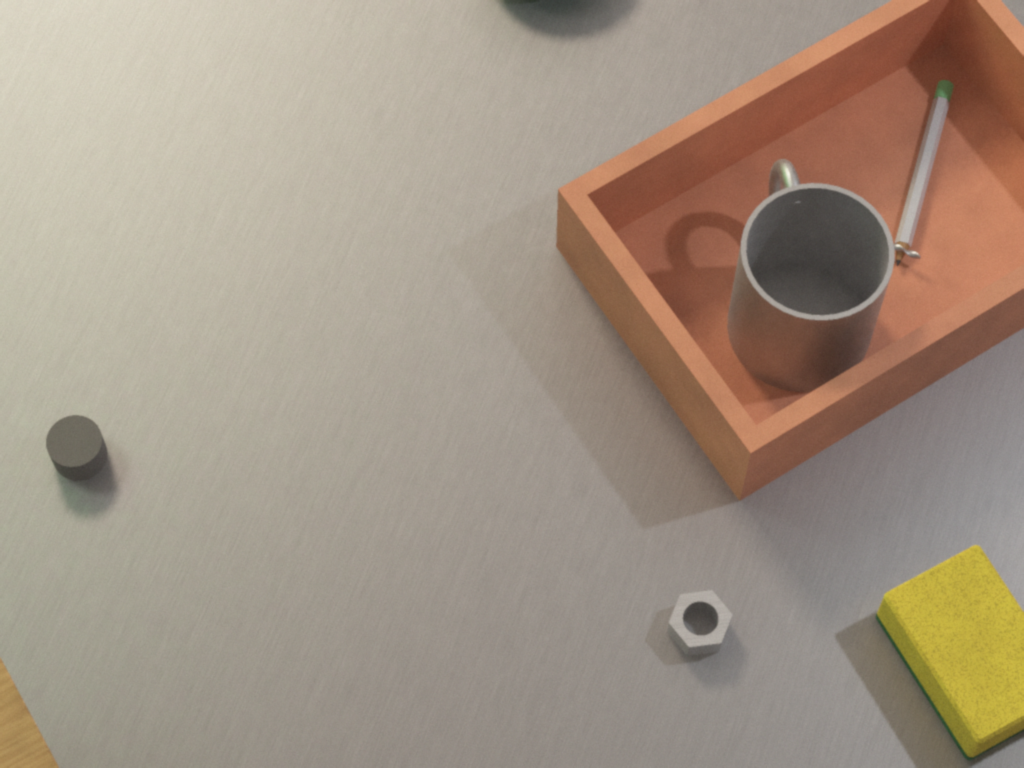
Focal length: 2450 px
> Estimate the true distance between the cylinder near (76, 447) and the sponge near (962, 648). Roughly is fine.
That's roughly 0.5m.
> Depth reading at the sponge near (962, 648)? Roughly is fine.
I'd estimate 1.4m.
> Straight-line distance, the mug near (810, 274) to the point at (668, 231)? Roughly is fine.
Close to 0.1m.
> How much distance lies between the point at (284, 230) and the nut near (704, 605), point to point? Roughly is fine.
I get 0.4m.
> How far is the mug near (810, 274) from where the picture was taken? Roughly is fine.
That's 1.5m.
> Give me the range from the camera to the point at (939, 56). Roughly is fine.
Somewhere near 1.6m.
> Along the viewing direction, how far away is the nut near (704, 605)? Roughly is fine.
That's 1.4m.
